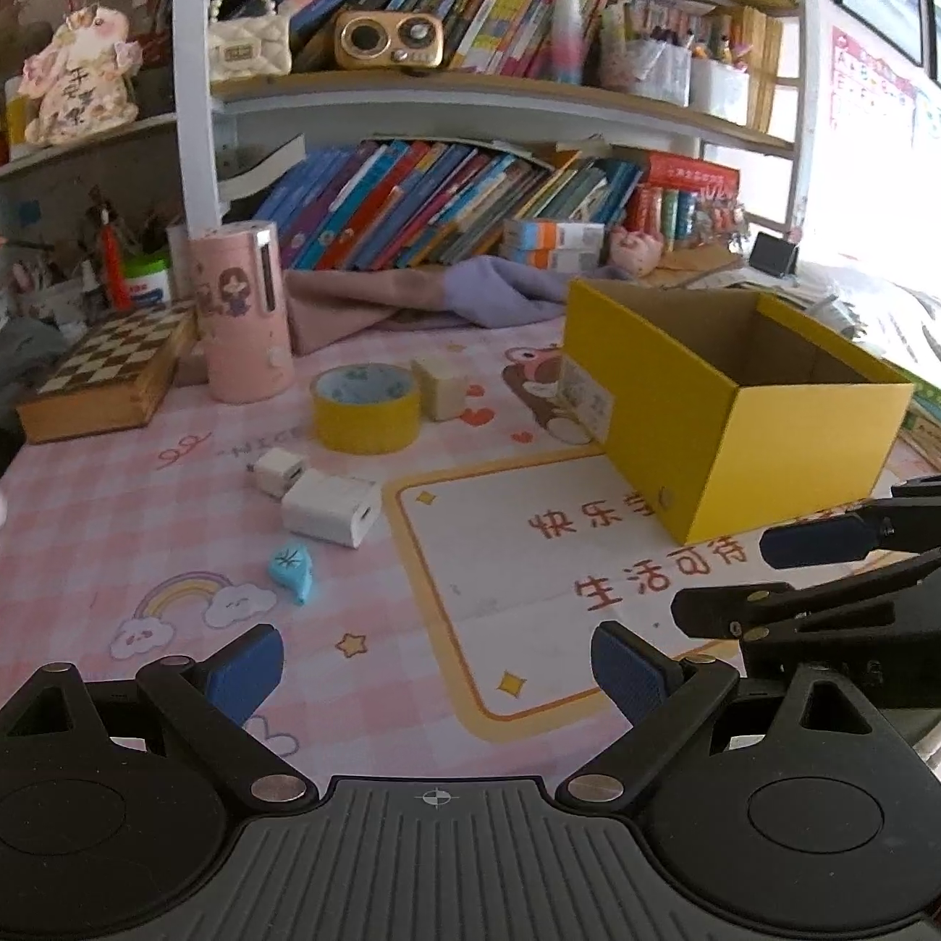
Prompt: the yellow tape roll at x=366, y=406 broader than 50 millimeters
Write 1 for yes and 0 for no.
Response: 1

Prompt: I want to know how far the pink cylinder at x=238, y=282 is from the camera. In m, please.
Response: Roughly 0.42 meters from the viewpoint.

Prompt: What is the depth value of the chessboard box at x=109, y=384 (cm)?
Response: Maybe 42 centimeters.

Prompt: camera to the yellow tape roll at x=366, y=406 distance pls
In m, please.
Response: Looks like 0.39 meters.

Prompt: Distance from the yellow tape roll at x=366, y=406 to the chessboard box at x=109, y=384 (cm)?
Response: They're about 25 centimeters apart.

